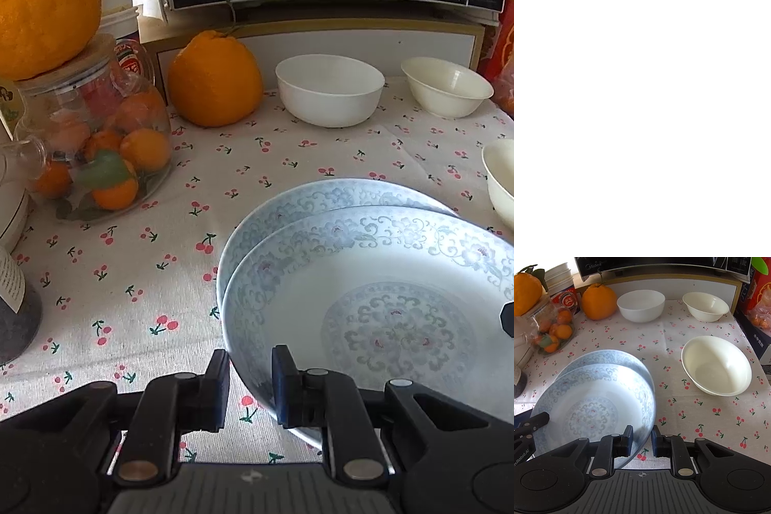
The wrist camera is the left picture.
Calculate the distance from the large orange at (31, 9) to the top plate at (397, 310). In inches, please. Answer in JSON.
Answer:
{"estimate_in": 10.6}
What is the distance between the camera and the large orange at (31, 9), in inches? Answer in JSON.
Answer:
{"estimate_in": 6.2}
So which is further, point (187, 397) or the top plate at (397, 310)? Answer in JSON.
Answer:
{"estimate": "top plate at (397, 310)"}
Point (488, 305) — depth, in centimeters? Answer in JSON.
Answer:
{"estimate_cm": 18.3}
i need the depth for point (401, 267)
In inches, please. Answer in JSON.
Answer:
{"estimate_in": 8.1}
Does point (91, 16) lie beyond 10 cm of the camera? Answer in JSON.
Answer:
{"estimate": true}
